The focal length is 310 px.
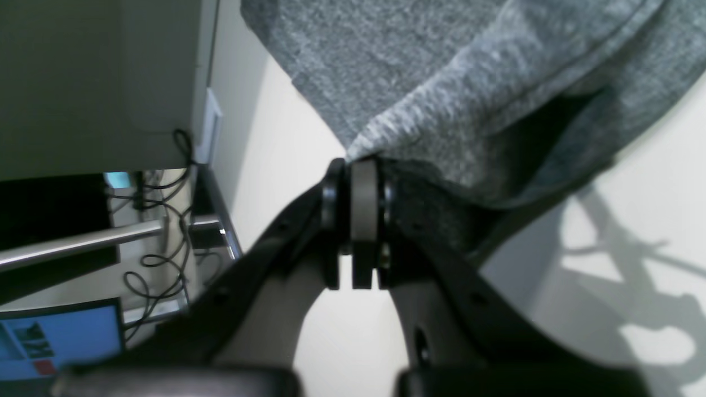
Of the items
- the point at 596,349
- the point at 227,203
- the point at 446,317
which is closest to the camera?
the point at 446,317

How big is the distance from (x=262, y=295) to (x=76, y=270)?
1.295 metres

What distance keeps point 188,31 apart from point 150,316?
2.609 feet

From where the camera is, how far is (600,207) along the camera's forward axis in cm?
12.6

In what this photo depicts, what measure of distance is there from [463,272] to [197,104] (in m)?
0.591

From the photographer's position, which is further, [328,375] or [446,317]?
[328,375]

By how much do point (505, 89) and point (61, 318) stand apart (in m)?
0.829

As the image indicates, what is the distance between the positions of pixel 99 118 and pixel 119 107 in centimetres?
3.4

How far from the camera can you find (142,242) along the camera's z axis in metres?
1.104

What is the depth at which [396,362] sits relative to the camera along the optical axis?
0.237m

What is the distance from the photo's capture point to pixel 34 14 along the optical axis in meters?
0.375

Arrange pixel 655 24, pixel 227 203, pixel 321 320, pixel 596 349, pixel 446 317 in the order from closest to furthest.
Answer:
pixel 446 317 < pixel 655 24 < pixel 596 349 < pixel 321 320 < pixel 227 203

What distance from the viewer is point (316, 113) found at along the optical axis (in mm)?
274

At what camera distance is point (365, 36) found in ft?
0.710

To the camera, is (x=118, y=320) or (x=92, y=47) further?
(x=118, y=320)

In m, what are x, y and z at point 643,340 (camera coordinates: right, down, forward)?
(0.118, 0.058, 0.120)

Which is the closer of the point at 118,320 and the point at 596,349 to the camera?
the point at 596,349

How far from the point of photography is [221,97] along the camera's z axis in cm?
45.5

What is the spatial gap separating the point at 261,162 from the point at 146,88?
289mm

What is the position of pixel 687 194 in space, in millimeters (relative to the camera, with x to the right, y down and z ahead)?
(119, -1, 105)

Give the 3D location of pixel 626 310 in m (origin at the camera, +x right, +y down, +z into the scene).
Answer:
(0.114, 0.047, 0.123)

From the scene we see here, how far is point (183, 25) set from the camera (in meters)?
0.468

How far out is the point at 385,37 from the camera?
0.667ft
